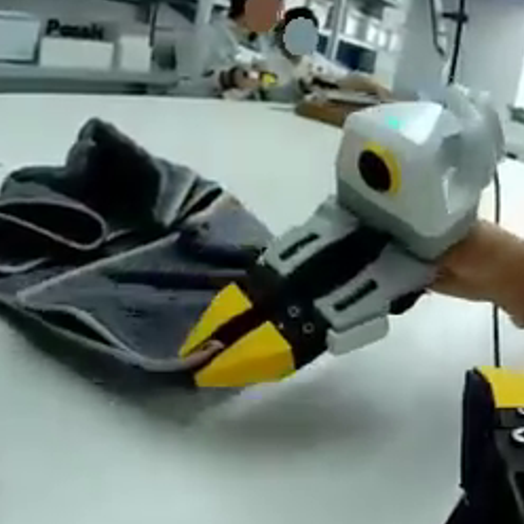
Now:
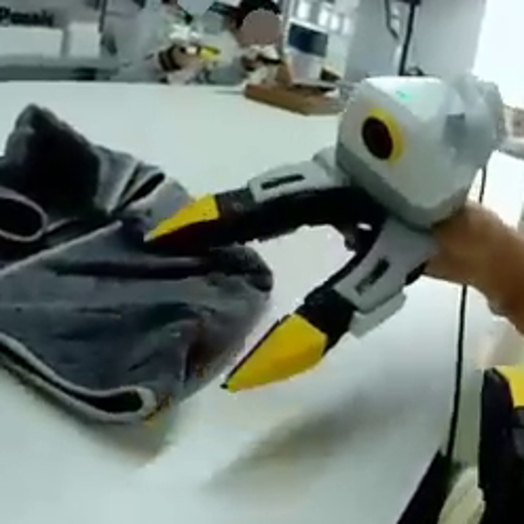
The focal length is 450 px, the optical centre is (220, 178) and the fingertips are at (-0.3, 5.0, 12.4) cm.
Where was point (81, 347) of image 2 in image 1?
[138, 350]
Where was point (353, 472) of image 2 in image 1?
[390, 486]
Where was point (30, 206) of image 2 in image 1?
[91, 214]
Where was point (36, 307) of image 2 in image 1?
[95, 311]
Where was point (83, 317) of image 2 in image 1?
[140, 322]
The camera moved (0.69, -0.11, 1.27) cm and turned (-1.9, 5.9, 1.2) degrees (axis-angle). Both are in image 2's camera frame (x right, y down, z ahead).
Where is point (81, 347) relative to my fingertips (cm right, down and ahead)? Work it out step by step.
Match in image 1: (138, 350)
Lens distortion: too large to triangulate
Depth ≈ 23.0 cm
Right of the camera ≈ -7.8 cm
Down from the camera ≈ 9.5 cm
Offset = (right, down, depth) - fingertips = (-7.8, 9.5, 23.0) - (-0.3, 5.0, 12.4) = (-7.5, 4.5, 10.6) cm
Between the fingers? no
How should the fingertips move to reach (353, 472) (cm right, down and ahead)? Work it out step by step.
Match in image 1: (390, 486)
Lens distortion: too large to triangulate
Depth ≈ 19.3 cm
Right of the camera ≈ 7.1 cm
Down from the camera ≈ 15.6 cm
Offset = (right, down, depth) - fingertips = (7.1, 15.6, 19.3) - (-0.3, 5.0, 12.4) = (7.4, 10.6, 6.9) cm
Between the fingers? no
